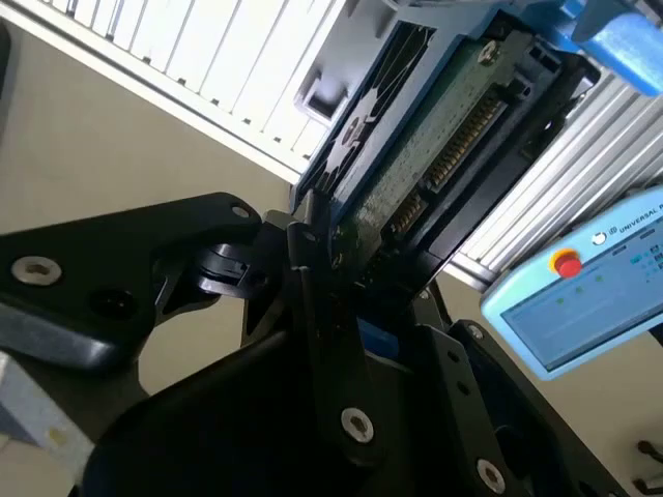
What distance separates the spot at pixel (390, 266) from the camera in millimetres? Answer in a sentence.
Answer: From the lens, the spot at pixel (390, 266) is about 113 mm away.
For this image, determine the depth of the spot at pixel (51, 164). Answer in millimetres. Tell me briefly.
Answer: The spot at pixel (51, 164) sits 1368 mm from the camera.
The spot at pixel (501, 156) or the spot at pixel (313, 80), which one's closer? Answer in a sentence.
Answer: Of the spot at pixel (313, 80) and the spot at pixel (501, 156), nearest the camera position is the spot at pixel (501, 156).
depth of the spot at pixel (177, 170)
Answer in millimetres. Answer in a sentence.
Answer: The distance between the lens and the spot at pixel (177, 170) is 1357 mm.
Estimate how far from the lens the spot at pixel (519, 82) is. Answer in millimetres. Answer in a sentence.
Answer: The spot at pixel (519, 82) appears at a camera distance of 93 mm.
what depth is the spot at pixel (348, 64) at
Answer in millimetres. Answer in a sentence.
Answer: The spot at pixel (348, 64) appears at a camera distance of 429 mm.
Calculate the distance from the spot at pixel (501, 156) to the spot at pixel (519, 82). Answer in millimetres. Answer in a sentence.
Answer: The estimated distance from the spot at pixel (519, 82) to the spot at pixel (501, 156) is 17 mm.
